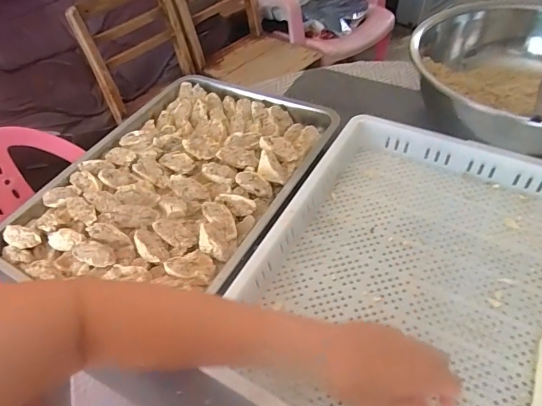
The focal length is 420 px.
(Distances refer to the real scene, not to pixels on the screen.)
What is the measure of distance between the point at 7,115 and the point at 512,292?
53.04 inches

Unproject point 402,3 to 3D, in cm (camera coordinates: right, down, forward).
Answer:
(76.3, -116.8, 251.3)

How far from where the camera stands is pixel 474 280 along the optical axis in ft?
1.756

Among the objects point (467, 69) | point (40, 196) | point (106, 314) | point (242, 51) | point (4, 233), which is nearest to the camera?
point (106, 314)

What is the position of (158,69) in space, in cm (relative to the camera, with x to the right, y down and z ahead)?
(-42.9, -50.8, 155.6)

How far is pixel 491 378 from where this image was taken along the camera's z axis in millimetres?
458

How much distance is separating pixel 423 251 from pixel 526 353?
156 millimetres

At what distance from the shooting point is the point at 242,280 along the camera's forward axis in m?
0.509

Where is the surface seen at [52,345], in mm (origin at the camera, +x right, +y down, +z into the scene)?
(-165, 108, 304)

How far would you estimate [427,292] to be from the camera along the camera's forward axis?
1.735 ft

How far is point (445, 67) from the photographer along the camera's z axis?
791 millimetres

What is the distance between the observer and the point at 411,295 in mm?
527

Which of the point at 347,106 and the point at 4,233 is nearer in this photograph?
the point at 4,233

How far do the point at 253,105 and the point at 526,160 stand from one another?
429mm

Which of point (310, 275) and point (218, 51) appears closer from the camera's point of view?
point (310, 275)

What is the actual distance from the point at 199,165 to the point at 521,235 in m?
0.462

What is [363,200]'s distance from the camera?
0.629 metres

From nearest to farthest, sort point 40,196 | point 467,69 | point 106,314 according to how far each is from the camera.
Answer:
point 106,314 → point 40,196 → point 467,69

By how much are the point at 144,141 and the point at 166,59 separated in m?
0.990

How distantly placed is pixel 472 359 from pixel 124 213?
462mm

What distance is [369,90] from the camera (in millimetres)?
863

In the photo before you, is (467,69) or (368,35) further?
(368,35)

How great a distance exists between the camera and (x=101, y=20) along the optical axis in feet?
4.519
